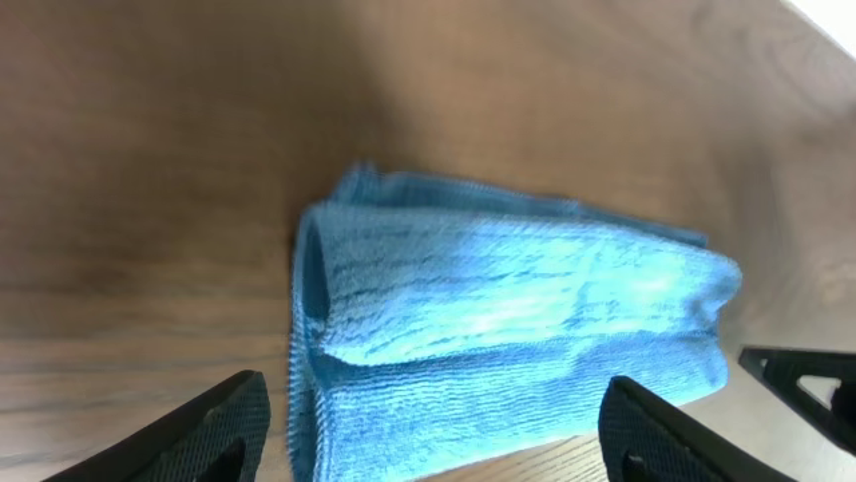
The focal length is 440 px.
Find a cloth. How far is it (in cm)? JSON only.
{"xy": [488, 296], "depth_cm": 17.9}
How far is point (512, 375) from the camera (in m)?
0.204
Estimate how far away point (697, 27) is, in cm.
36.3
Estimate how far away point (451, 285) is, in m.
0.167
